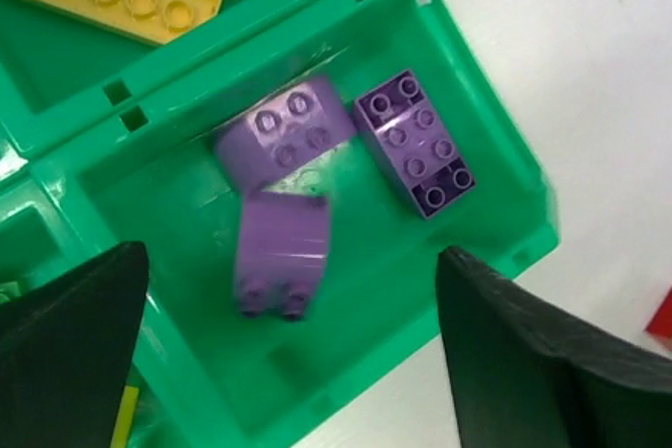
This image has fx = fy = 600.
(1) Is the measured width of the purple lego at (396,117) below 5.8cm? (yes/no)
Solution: yes
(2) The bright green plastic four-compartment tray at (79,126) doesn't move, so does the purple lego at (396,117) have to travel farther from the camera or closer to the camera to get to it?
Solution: closer
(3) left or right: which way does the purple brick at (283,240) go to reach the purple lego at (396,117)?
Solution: right
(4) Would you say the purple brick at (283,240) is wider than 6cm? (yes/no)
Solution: no
